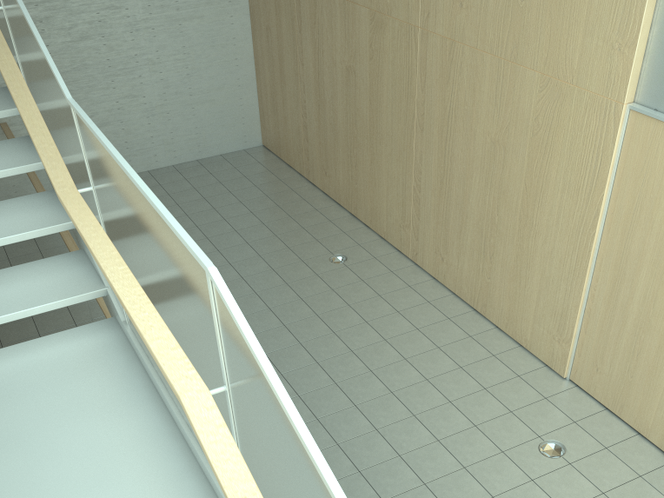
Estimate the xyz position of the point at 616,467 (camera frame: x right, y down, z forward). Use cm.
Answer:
(194, 144, 482)

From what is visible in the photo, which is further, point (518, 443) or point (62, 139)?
point (518, 443)

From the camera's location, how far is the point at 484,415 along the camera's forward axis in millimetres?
5348

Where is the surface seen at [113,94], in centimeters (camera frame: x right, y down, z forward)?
(-252, -171, 926)

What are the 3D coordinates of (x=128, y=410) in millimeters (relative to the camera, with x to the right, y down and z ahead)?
(-869, 672, 3078)

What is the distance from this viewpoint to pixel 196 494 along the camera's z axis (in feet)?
8.59

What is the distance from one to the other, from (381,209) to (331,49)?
5.26 ft

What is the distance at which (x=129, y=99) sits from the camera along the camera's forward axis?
30.7 ft

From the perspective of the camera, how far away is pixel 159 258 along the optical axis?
2.42 m

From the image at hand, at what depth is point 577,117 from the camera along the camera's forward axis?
5.14 meters

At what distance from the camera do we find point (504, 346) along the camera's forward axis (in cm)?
613

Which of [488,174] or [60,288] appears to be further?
[488,174]

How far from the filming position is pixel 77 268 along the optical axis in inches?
154

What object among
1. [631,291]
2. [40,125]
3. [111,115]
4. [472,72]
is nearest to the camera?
[40,125]

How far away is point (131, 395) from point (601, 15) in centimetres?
354

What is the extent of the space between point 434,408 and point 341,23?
3978mm

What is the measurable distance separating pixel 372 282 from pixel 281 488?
534 cm

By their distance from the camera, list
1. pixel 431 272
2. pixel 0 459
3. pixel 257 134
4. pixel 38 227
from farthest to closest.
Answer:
pixel 257 134 > pixel 431 272 > pixel 38 227 > pixel 0 459

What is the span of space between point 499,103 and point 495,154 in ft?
1.17

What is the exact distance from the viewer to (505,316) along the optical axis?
624cm

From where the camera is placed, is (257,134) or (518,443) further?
(257,134)

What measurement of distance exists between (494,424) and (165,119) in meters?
6.10

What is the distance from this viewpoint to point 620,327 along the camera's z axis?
16.8 ft
